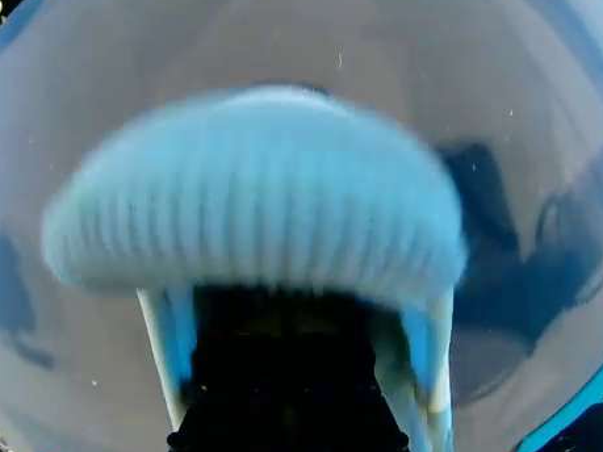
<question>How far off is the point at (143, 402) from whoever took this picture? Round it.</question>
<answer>15 cm</answer>
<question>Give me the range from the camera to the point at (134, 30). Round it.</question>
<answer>12 cm</answer>
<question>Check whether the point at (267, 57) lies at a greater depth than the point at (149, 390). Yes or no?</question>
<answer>No</answer>
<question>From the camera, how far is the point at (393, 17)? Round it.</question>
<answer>12 cm</answer>
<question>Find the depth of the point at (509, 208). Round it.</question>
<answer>14 cm</answer>
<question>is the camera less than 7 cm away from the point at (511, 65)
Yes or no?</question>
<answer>No</answer>
